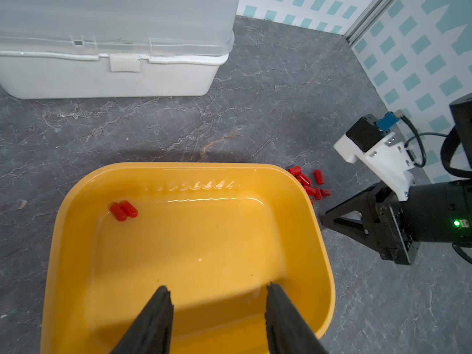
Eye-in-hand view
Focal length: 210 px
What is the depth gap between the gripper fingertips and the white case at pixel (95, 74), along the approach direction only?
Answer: 19.5 centimeters.
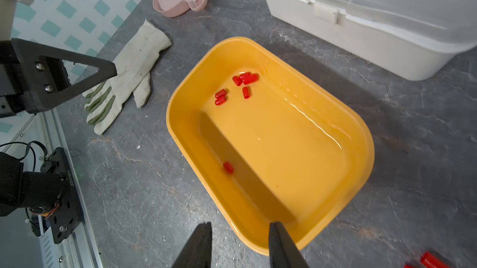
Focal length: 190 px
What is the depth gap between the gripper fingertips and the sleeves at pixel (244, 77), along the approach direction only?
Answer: 25.0 centimeters.
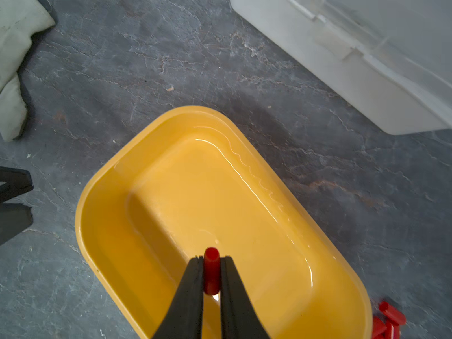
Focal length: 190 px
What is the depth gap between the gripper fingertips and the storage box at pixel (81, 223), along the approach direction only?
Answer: 6.0 centimeters.
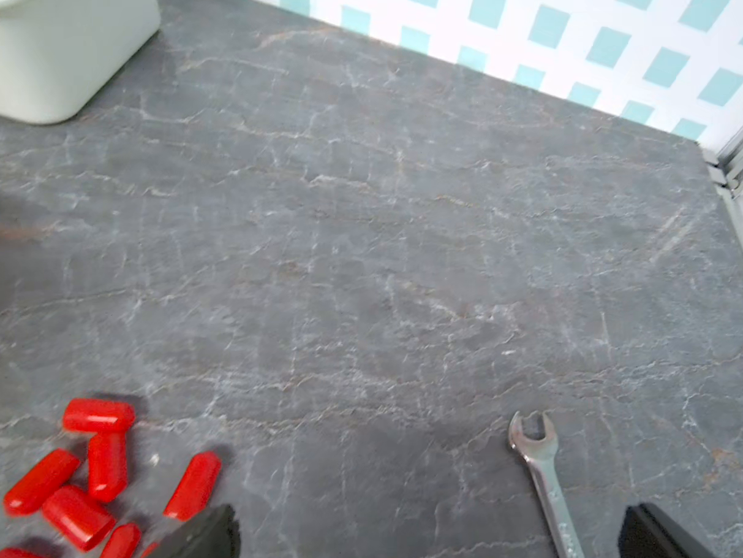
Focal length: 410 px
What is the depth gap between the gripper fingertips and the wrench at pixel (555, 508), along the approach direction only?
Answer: 7.2 centimeters.
